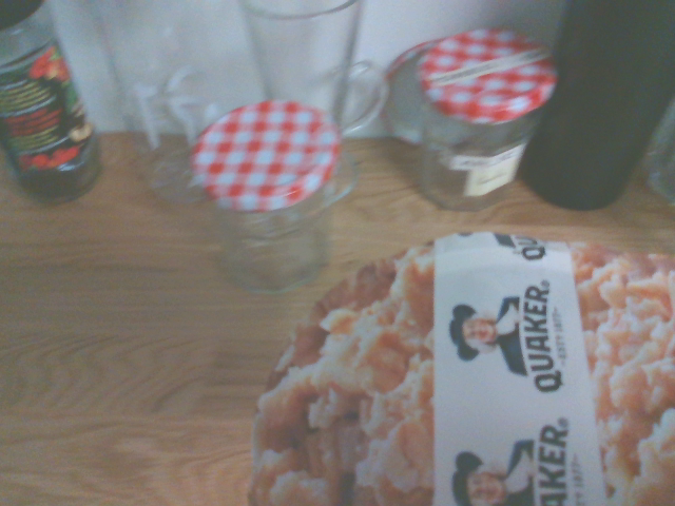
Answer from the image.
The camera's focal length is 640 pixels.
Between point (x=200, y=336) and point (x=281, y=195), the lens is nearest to point (x=281, y=195).
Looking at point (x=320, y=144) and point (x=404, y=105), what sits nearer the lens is point (x=320, y=144).
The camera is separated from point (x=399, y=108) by 0.51 m.
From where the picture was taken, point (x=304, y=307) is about 0.41 m away.
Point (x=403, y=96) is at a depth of 0.50 m.
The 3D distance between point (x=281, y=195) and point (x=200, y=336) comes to 0.12 m.
